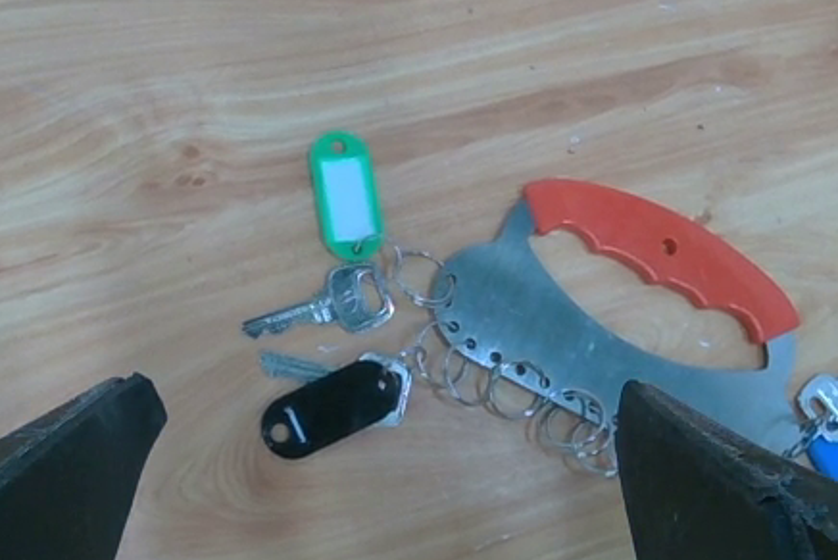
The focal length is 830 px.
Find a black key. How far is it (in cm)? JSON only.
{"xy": [343, 403], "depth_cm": 28.2}
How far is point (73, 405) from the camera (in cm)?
12.9
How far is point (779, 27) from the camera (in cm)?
35.0
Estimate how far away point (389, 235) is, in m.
0.303
